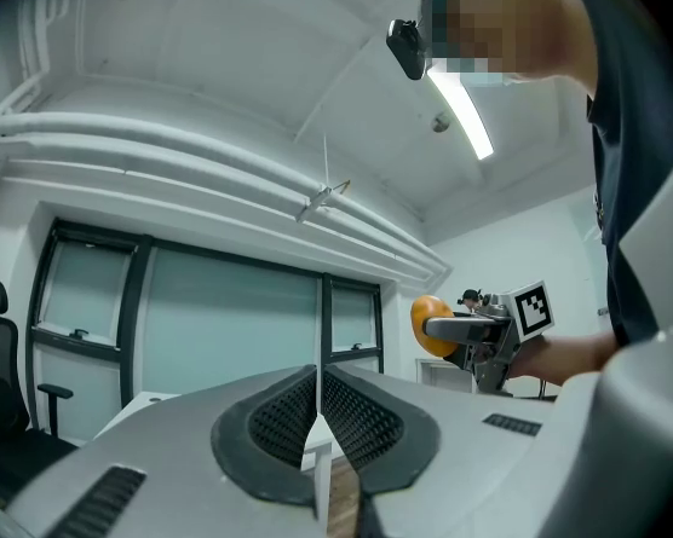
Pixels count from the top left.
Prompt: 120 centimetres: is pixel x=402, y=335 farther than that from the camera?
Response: yes

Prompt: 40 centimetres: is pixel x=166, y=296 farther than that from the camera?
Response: yes

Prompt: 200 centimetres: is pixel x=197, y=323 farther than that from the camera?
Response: no

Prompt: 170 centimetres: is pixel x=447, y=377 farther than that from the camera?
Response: yes

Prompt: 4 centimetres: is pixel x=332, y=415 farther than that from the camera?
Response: yes

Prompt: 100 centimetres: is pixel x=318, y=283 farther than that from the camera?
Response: yes

